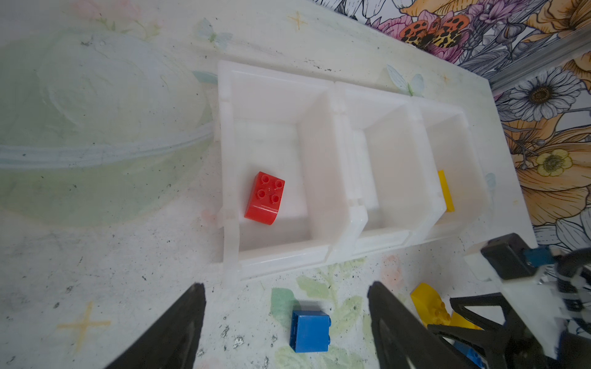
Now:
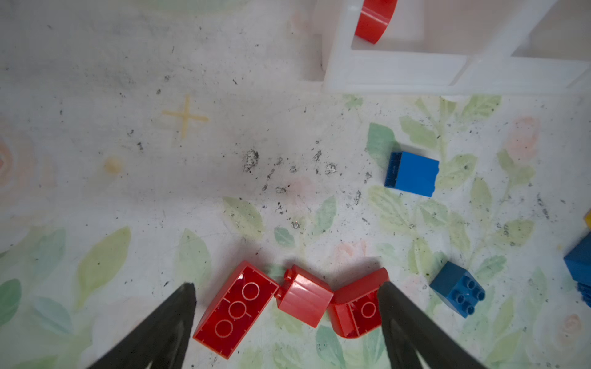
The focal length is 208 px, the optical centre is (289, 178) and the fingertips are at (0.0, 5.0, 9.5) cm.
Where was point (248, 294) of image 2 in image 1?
out of view
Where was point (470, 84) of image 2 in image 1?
[337, 258]
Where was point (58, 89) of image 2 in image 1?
out of view
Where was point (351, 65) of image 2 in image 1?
[241, 265]
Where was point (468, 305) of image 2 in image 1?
out of view
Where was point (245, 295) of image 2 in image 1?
out of view
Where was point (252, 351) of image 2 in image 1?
out of view
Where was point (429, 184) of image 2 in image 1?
[324, 339]
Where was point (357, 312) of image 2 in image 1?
out of view
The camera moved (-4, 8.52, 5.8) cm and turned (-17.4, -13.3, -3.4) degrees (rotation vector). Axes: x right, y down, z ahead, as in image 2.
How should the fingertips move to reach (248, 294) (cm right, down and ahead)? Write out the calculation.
Match in image 1: out of view, so can't triangulate
Depth ≈ 15.7 cm
Right of the camera ≈ -3.0 cm
Down from the camera ≈ 8.2 cm
Offset = (right, down, depth) - fingertips = (-3.0, 8.2, 15.7) - (0.0, 5.0, 9.5) = (-3.0, 3.2, 6.2) cm
Between the fingers? no
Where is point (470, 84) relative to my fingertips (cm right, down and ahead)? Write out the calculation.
Match in image 1: (337, 258)
Lens distortion: small, but non-square pixels can throw off triangulation
Depth ≈ 16.0 cm
Right of the camera ≈ 14.1 cm
Down from the camera ≈ -6.8 cm
Offset = (right, down, depth) - fingertips = (14.1, -6.8, 16.0) - (0.0, 5.0, 9.5) = (14.1, -11.8, 6.5) cm
Between the fingers? no
